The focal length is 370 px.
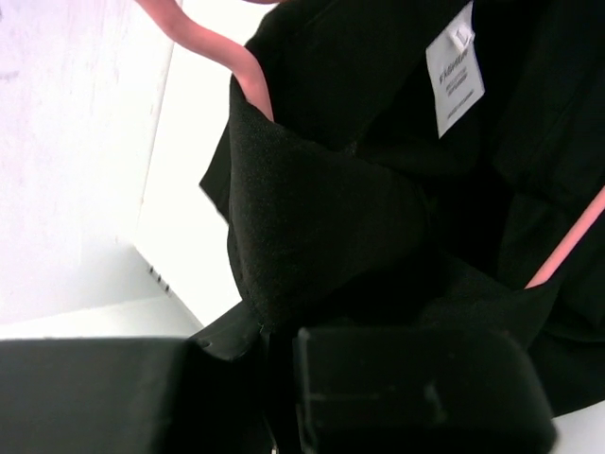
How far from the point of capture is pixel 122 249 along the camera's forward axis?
64.8 cm

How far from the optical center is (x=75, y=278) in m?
0.611

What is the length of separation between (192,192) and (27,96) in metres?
0.228

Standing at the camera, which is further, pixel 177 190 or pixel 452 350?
pixel 177 190

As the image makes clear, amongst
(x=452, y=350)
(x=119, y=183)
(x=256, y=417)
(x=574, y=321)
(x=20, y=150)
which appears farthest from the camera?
(x=119, y=183)

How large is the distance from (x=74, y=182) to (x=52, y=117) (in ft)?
0.316

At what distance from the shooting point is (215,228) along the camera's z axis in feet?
1.653

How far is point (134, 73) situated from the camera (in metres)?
0.526

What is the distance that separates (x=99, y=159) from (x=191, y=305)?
10.15 inches

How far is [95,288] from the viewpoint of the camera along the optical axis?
2.118 ft

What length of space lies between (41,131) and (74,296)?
0.285m

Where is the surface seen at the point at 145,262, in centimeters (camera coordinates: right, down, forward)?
(-30.1, 5.7, 69.3)

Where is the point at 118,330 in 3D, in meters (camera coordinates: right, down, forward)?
(-0.317, 0.167, 0.622)

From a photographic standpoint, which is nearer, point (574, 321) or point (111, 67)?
point (574, 321)

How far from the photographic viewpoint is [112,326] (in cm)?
62.8

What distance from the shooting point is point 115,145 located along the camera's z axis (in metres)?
0.556

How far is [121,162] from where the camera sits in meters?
0.575
